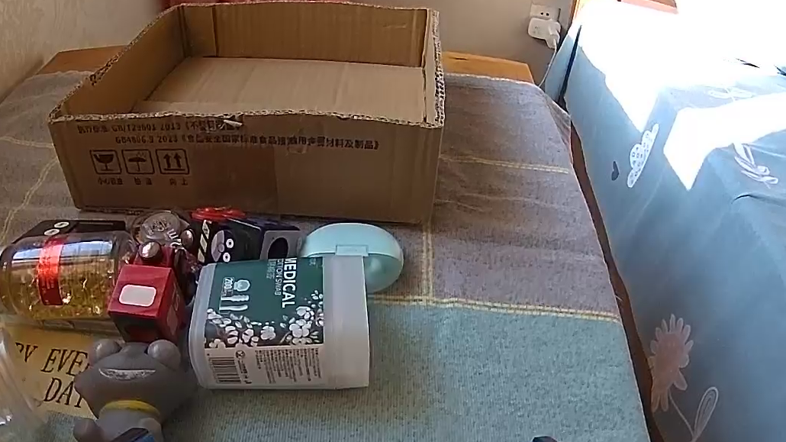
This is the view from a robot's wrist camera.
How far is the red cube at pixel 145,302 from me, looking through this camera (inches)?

10.1 inches

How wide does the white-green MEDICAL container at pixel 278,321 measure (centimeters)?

8.2 centimeters

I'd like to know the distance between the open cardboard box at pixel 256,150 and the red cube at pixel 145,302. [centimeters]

12.3 centimeters

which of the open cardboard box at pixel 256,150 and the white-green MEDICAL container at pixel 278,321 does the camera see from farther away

the open cardboard box

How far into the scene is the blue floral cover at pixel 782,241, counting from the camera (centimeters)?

54.5 centimeters

